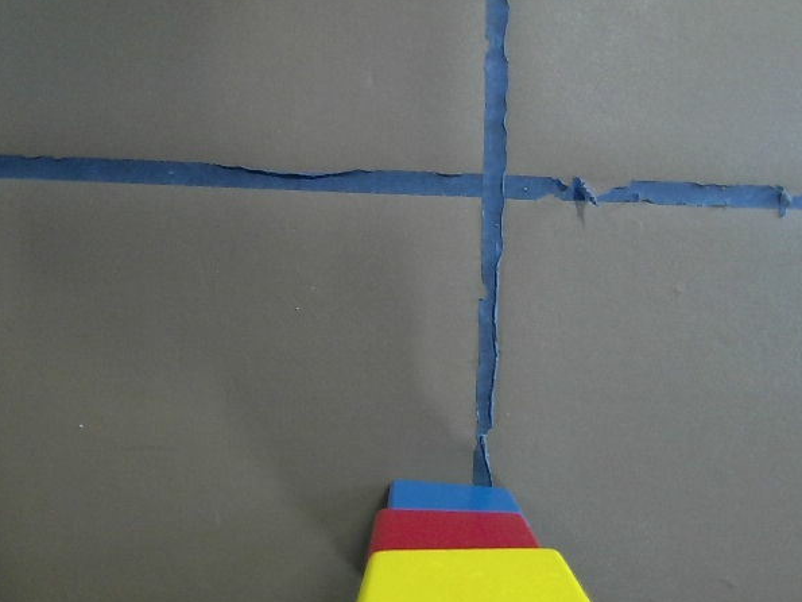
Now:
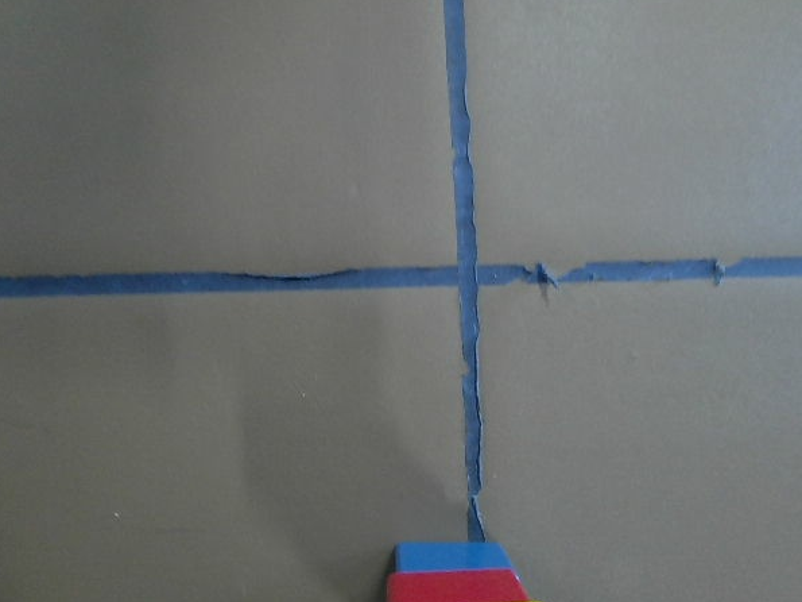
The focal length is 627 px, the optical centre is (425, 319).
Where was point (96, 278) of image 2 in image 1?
[73, 161]
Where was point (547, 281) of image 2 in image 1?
[585, 198]
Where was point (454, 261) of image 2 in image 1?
[480, 168]
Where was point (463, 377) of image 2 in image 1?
[480, 301]
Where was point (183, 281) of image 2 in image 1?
[170, 170]
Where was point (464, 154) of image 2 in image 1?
[499, 47]
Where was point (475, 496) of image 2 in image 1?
[484, 434]
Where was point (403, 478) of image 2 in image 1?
[405, 410]
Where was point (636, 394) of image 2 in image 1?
[677, 335]
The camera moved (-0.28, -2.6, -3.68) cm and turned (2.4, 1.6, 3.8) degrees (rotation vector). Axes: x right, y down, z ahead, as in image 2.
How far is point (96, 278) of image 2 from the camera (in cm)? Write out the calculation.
Same point in image 1: (73, 161)
Lens distortion: small
Without the rotation = (73, 161) rotated by (-2.4, -1.6, -3.8) degrees = (44, 211)
Parallax in y = 211 - 278 = -67 px
Pixels from centre = 211 - 319 = -108 px
Depth = (focal length * move down - pixels from centre * move ahead) / parallax = (627 * (-2.6) - (-108) * (-3.68)) / (-67) = (-1630.2 - 397.44) / (-67) = -2027.64 / (-67) = 30.3 cm
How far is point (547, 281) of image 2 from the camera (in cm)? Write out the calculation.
Same point in image 1: (585, 198)
Lens distortion: small
Without the rotation = (585, 198) rotated by (-2.4, -1.6, -3.8) degrees = (558, 216)
Parallax in y = 216 - 281 = -65 px
Pixels from centre = 216 - 319 = -103 px
Depth = (focal length * move down - pixels from centre * move ahead) / parallax = (627 * (-2.6) - (-103) * (-3.68)) / (-65) = (-1630.2 - 379.04) / (-65) = -2009.24 / (-65) = 30.9 cm
